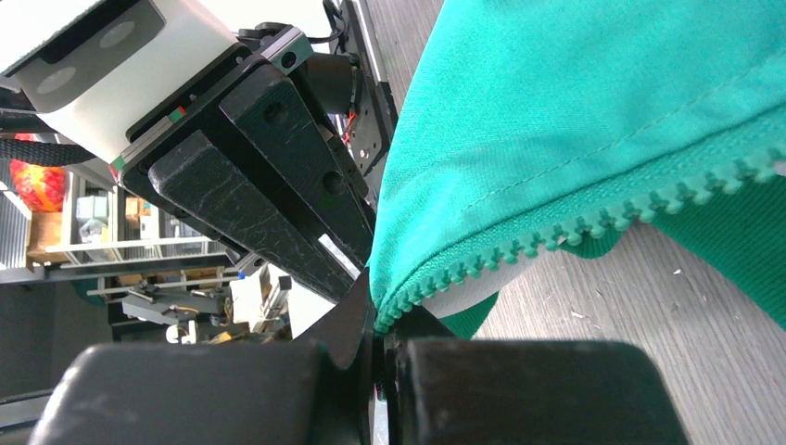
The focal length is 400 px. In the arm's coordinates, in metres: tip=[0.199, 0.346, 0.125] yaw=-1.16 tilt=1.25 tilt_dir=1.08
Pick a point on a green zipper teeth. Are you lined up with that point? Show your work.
Green zipper teeth: at (575, 228)
Going straight down, the gripper lands at: (584, 258)
Error right in the picture ≈ 0.076 m (as if seen from straight overhead; perspective puts the point's pixel left of the landing spot)
Error up in the picture ≈ 0.020 m
Picture right, in the arm's axes = (cos(yaw), sin(yaw)) = (cos(-1.16), sin(-1.16)) = (0.399, -0.917)
Picture up, in the arm's axes = (-sin(yaw), cos(yaw)) = (0.917, 0.399)
Move = error right × picture right + error up × picture up = 0.076 × (0.399, -0.917) + 0.020 × (0.917, 0.399) = (0.049, -0.062) m
New position = tip + move = (0.199, 0.346) + (0.049, -0.062) = (0.248, 0.284) m
Length of the move = √(0.049² + (-0.062)²) = 0.079 m
Lined up (within 0.02 m)? 0.079 ≥ 0.02, so no
